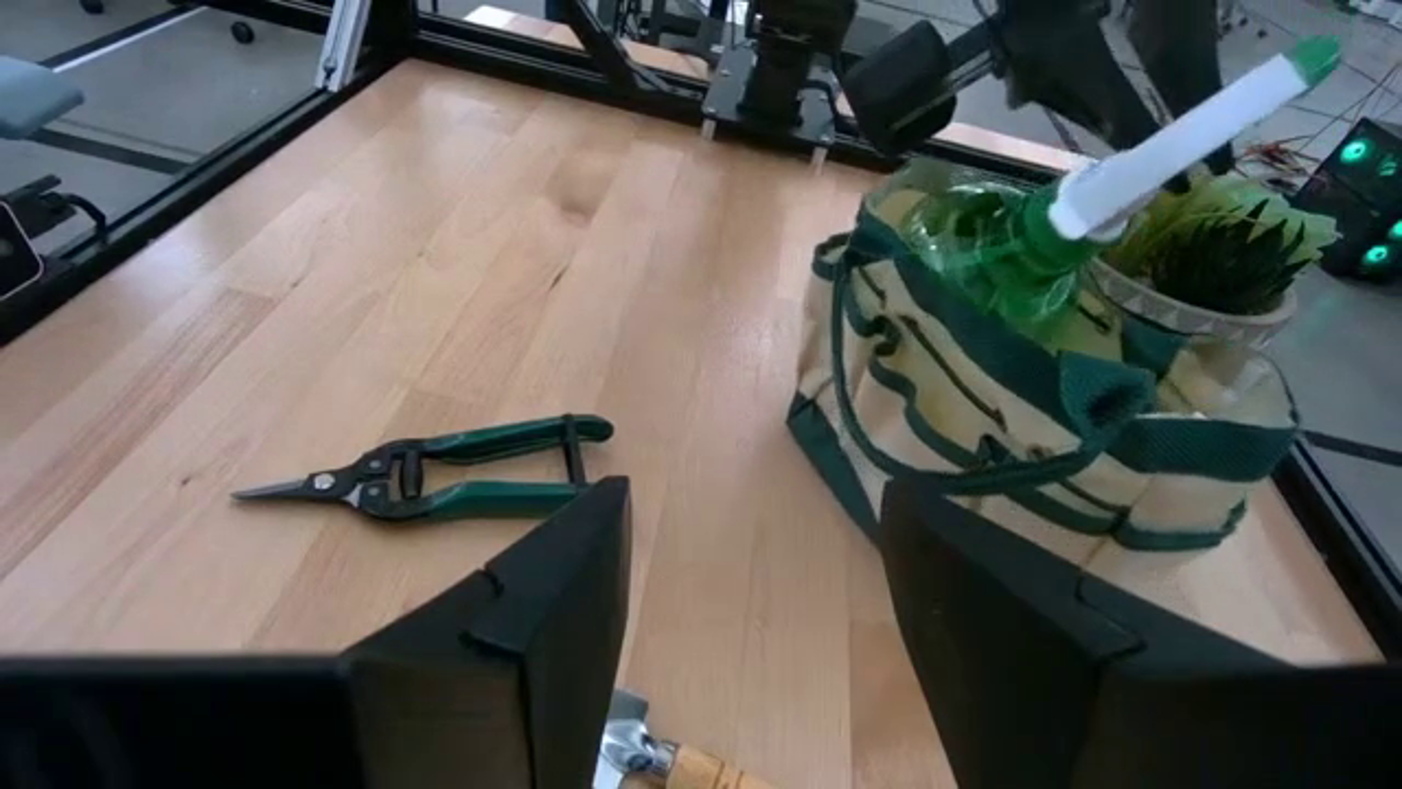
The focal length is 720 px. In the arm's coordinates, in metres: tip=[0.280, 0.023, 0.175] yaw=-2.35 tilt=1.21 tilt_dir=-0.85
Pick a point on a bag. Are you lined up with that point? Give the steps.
Bag: at (936, 397)
Spot straight below the gripper: below the picture
Gap right in the picture ≈ 0.102 m
Gap up in the picture ≈ 0.143 m
Picture right, in the arm's axes = (cos(yaw), sin(yaw)) = (cos(-2.35), sin(-2.35)) = (-0.703, -0.711)
Picture up, in the arm's axes = (-sin(yaw), cos(yaw)) = (0.711, -0.703)
Move = gap right × picture right + gap up × picture up = 0.102 × (-0.703, -0.711) + 0.143 × (0.711, -0.703) = (0.030, -0.173) m
Target = tip + move = (0.280, 0.023) + (0.030, -0.173) = (0.310, -0.150) m
Distance to move = √(0.030² + (-0.173)²) = 0.176 m
Lined up (within 0.02 m)? 0.176 ≥ 0.02, so no
